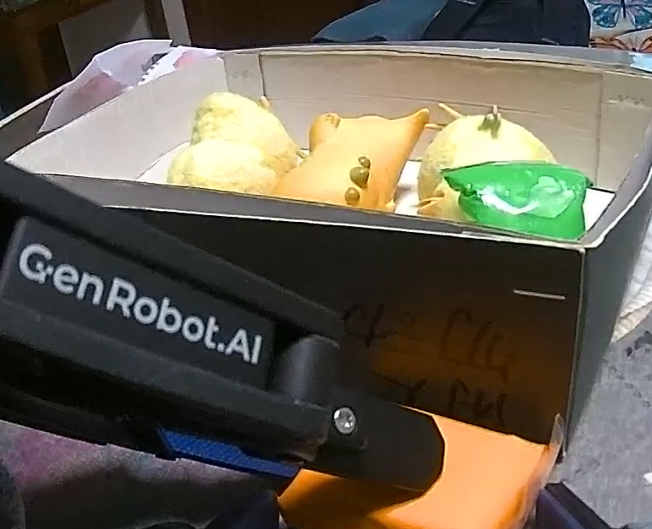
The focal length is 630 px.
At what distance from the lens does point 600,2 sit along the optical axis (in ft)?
4.599

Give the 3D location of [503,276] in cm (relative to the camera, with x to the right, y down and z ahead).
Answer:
(4.2, 0.2, 14.7)

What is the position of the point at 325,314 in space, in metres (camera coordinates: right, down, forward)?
(0.000, 0.007, 0.094)

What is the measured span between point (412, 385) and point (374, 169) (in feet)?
0.383

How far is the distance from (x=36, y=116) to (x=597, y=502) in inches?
29.08

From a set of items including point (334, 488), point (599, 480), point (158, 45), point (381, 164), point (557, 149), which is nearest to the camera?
point (334, 488)

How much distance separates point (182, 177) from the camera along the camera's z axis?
271 mm

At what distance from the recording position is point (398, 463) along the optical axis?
123 millimetres

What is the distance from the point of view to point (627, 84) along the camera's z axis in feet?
0.898

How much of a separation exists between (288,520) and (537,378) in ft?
0.249

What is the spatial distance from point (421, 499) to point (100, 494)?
11.9cm

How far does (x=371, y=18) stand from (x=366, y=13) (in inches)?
1.93

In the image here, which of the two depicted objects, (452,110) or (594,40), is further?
(594,40)

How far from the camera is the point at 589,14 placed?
4.402ft

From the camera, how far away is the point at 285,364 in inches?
3.62

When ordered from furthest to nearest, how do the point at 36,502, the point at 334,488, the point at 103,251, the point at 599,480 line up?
the point at 36,502, the point at 599,480, the point at 334,488, the point at 103,251

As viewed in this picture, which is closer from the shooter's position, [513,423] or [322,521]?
[322,521]

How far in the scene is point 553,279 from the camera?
14.1 centimetres

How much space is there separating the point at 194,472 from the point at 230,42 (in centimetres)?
266.7

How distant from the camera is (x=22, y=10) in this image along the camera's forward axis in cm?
191.0

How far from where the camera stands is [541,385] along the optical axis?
15.9 cm

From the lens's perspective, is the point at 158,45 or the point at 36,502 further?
the point at 158,45

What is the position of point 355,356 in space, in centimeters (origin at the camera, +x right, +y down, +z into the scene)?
(0.9, 2.8, 18.8)
